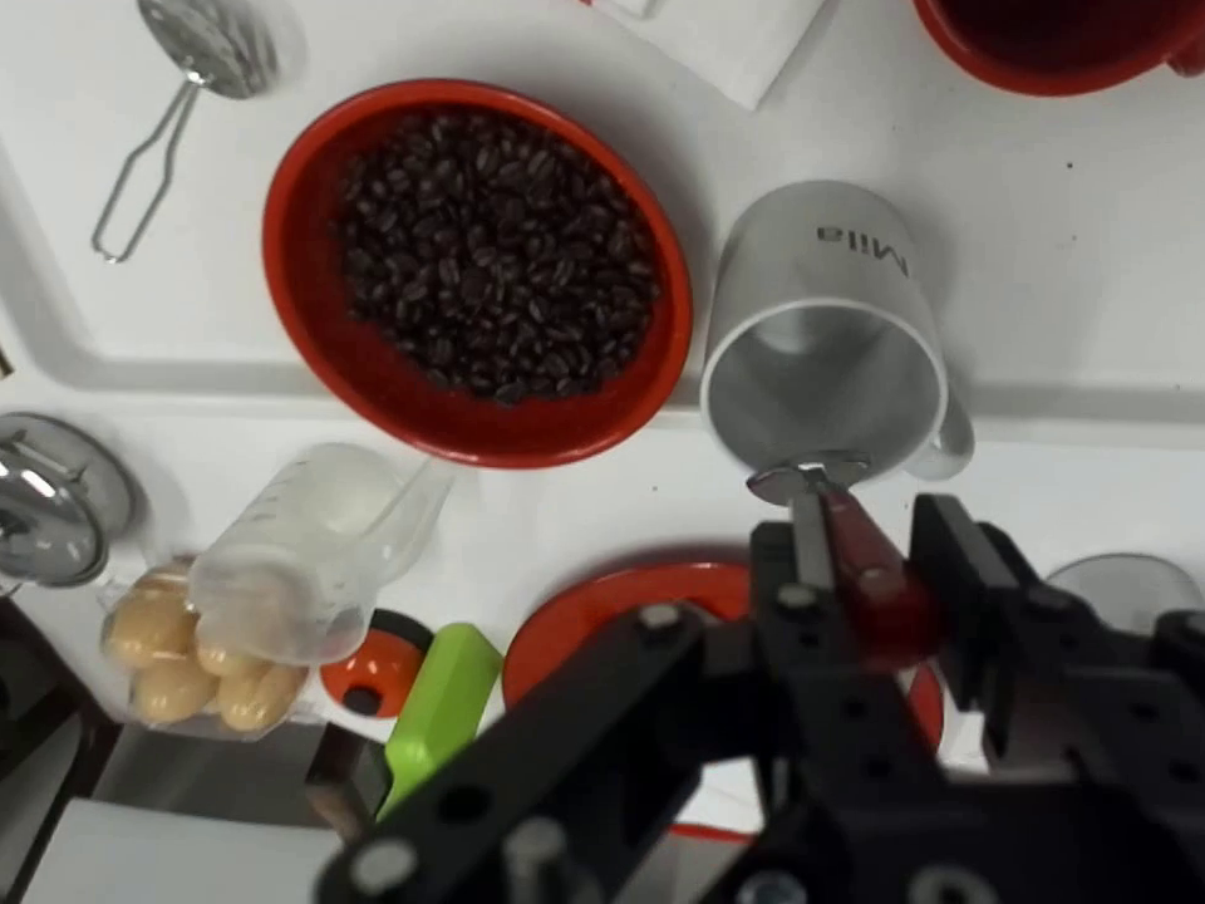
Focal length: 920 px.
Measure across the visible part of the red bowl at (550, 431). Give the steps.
Physical span ≈ 16.0 cm
Opposite edges: (282, 163), (673, 386)
Span in the image = √((673 − 282)² + (386 − 163)²) = 450 px
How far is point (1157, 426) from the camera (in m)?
0.393
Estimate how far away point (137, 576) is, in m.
0.549
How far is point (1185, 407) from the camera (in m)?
0.395
